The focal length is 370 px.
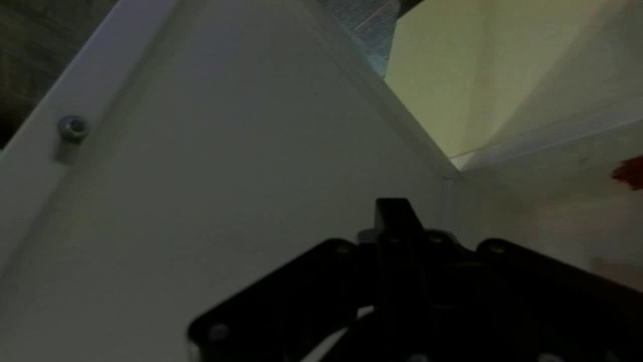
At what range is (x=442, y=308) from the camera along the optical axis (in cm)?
9.7

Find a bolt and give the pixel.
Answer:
(73, 128)
